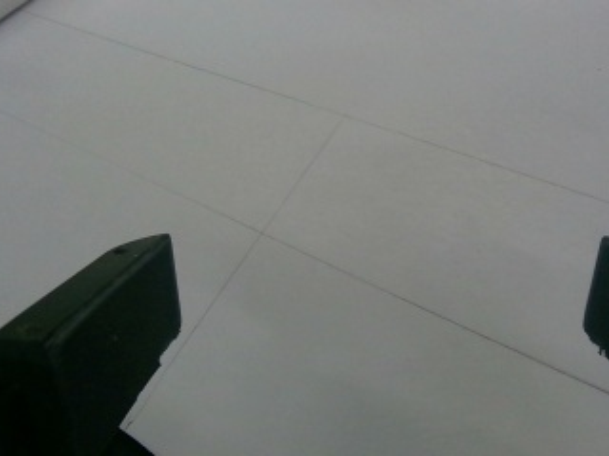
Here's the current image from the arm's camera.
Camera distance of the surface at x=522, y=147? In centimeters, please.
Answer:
~22.0 cm.
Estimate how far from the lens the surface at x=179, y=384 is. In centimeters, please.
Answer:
~19.2 cm.
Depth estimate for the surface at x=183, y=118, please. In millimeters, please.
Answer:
~278 mm.
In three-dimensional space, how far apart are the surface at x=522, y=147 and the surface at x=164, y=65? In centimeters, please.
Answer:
~25.1 cm.
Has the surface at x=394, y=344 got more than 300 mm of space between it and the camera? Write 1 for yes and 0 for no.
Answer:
0
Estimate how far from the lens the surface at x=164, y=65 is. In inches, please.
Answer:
~12.2 in.
